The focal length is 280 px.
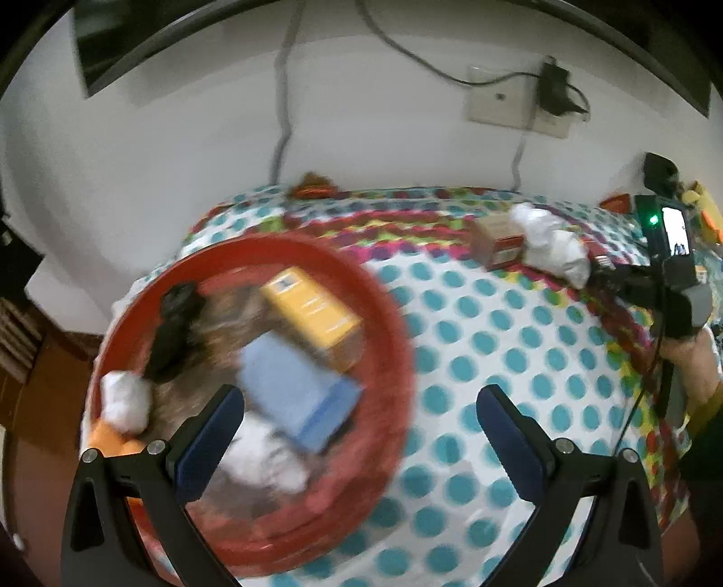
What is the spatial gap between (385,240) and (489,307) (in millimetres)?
140

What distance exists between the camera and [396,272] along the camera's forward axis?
0.939ft

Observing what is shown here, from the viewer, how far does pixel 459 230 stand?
0.33 metres

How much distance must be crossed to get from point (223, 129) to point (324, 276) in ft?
0.95

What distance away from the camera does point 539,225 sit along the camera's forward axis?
0.742 feet

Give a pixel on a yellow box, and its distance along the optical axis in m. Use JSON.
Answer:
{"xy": [312, 316], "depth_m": 0.199}

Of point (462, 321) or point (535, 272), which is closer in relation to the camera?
point (462, 321)

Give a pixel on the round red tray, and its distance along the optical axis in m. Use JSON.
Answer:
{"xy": [398, 316], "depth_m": 0.209}

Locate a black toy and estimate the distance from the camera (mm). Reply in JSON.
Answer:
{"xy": [174, 325], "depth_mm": 233}

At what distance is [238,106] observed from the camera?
0.29 metres

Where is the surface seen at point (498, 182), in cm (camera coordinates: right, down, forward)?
(21.9, -19.7, 37.2)

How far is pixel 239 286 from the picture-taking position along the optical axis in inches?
11.70

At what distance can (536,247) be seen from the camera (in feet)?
0.77

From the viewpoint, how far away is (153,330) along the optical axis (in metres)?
0.27

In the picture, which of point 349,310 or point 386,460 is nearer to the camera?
point 386,460

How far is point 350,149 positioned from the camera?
355 millimetres

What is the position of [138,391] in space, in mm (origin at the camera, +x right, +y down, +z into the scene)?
(-202, 77, 185)

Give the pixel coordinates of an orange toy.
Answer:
[104, 440]

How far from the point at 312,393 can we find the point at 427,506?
11.7cm

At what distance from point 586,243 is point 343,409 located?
39.5cm
